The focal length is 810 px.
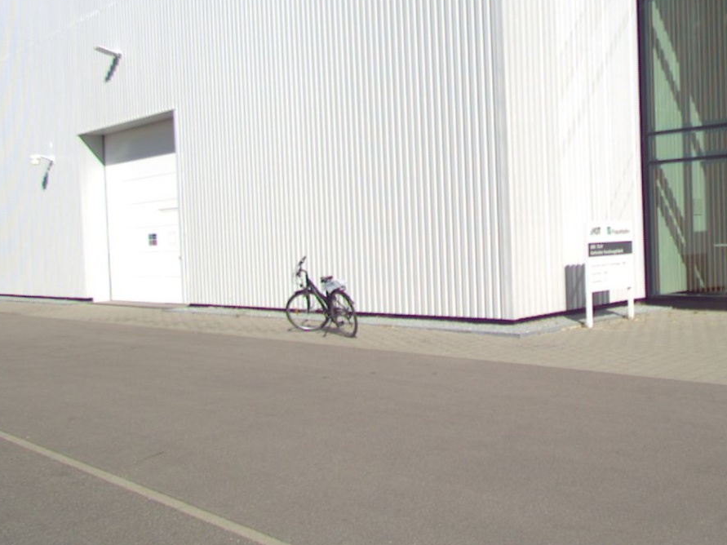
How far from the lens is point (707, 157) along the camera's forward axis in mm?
15859

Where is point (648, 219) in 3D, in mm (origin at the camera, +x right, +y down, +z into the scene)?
(5072, -908, 14071)

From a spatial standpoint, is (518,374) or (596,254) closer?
(518,374)

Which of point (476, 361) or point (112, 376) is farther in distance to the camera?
point (112, 376)

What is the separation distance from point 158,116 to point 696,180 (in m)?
12.6

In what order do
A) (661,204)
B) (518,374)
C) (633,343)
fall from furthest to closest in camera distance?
(661,204), (633,343), (518,374)

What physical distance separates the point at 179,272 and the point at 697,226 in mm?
11774

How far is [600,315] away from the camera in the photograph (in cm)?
1248

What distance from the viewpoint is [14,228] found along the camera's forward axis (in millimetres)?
25885

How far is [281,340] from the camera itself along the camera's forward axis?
12118 mm

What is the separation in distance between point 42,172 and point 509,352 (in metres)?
18.4

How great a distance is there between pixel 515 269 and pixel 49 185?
16.5 metres

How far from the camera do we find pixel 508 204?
11527 millimetres

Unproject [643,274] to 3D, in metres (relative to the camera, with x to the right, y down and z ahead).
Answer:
(4.98, 0.04, 14.08)

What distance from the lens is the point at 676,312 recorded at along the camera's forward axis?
41.7ft

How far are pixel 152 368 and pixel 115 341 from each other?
3.39m

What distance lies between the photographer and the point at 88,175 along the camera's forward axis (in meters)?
22.4

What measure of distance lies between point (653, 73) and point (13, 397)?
11423mm

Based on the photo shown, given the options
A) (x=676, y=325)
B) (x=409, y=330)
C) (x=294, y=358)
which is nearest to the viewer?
(x=294, y=358)

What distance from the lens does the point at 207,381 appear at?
9.15 m

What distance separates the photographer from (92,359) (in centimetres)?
1158

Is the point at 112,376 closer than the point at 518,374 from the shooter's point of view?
No

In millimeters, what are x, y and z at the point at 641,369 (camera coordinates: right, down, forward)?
(2798, 953, 7993)
